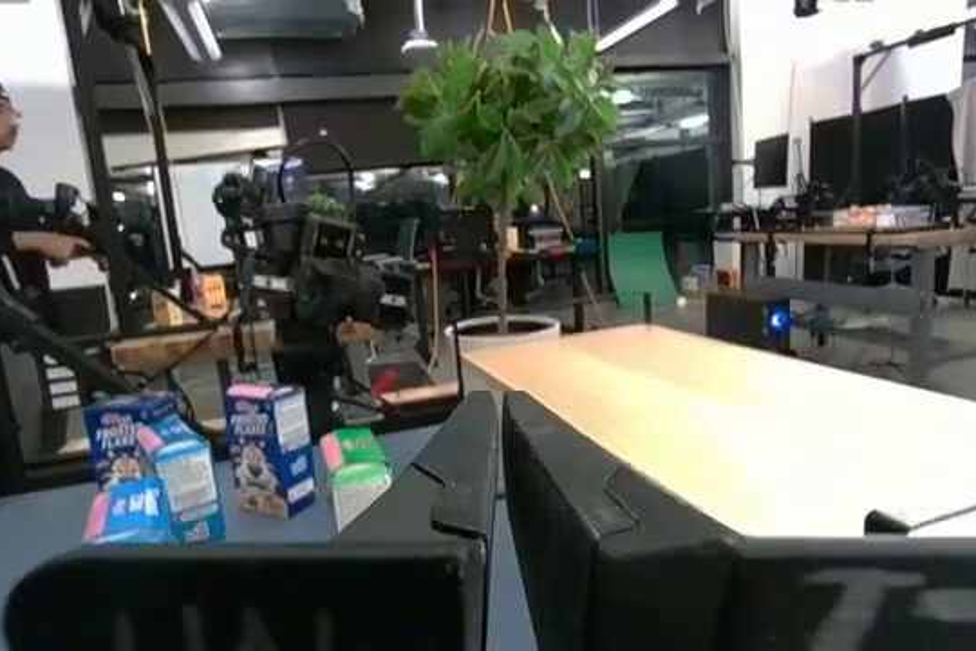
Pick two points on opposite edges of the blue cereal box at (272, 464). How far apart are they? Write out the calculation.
Physical span ≈ 12.4 cm
Opposite edges: (261, 385), (280, 516)
Span in pixels = √((280 - 261)² + (516 - 385)²) = 132 px
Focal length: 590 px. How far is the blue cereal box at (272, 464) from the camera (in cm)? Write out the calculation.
Depth = focal length · physical span / span in pixels = 590 · 12.4 / 132 = 55.4 cm
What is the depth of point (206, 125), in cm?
443.1
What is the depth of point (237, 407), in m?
0.58
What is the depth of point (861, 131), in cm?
365.5
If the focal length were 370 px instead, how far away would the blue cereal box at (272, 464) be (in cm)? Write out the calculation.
Depth = focal length · physical span / span in pixels = 370 · 12.4 / 132 = 34.8 cm
